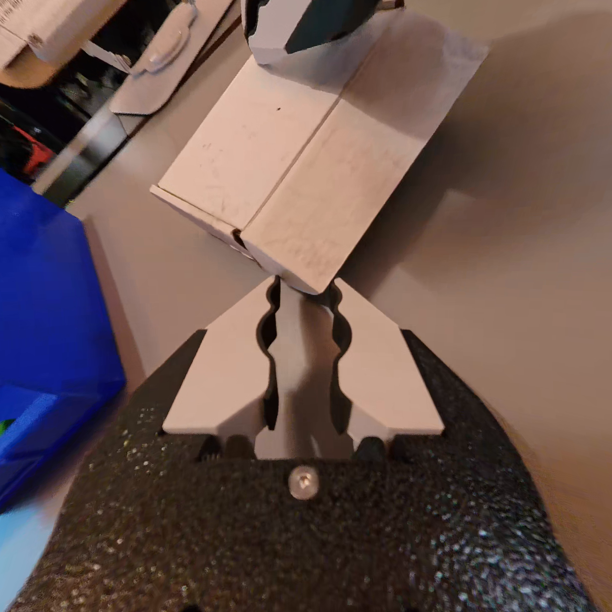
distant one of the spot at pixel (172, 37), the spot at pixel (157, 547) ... The spot at pixel (172, 37).
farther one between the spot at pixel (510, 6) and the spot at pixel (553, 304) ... The spot at pixel (510, 6).
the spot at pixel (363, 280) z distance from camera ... 16 cm.
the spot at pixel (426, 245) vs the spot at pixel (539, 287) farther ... The spot at pixel (426, 245).
